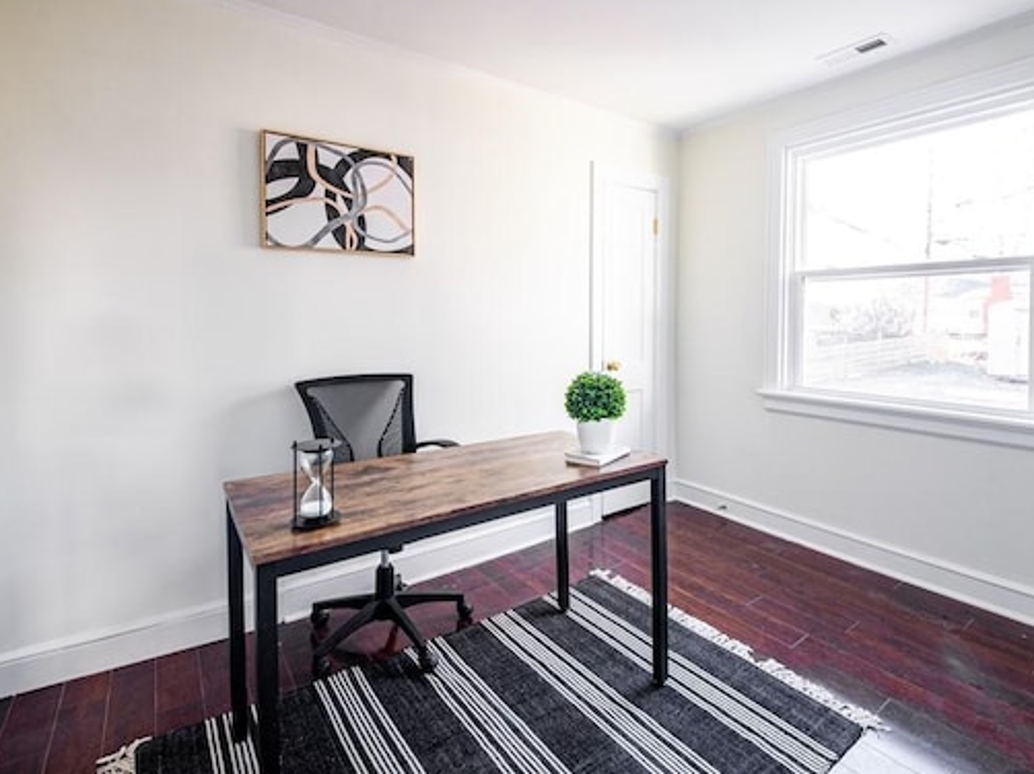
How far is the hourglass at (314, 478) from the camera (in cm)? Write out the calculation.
Edges: (314, 438), (314, 528)
True span ≈ 22.4 cm
Span in pixels = 528 - 438 = 90 px
Focal length ≈ 570 px
Depth = focal length * true span / span in pixels = 570 * 22.4 / 90 = 141.9 cm
